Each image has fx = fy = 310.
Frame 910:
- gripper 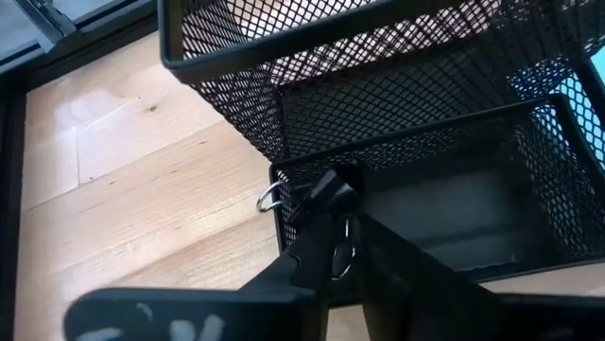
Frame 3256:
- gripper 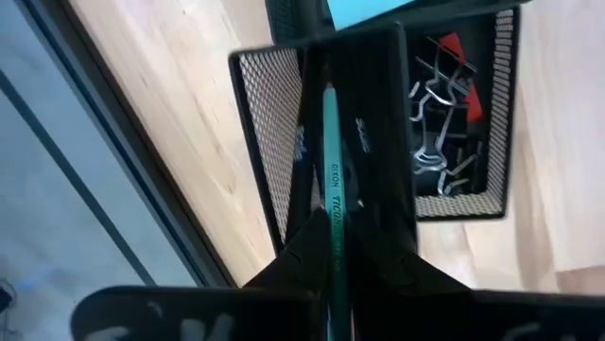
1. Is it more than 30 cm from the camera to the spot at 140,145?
no
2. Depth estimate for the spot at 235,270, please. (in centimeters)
approximately 27.7 cm
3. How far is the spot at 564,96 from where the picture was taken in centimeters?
approximately 17.1 cm
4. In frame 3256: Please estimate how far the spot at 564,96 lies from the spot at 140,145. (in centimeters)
approximately 28.8 cm
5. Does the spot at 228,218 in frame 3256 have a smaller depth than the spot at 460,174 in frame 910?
no
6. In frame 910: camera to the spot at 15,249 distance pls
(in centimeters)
approximately 18.3 cm
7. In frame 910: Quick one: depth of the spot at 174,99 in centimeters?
approximately 20.2 cm
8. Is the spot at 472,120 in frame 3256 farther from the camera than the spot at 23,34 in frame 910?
no
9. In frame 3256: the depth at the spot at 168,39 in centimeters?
approximately 20.8 cm
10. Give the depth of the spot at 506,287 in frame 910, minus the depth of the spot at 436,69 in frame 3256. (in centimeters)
-4.7 cm
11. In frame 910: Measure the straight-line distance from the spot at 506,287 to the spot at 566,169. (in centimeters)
approximately 5.7 cm
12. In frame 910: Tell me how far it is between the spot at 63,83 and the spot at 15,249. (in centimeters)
approximately 12.3 cm
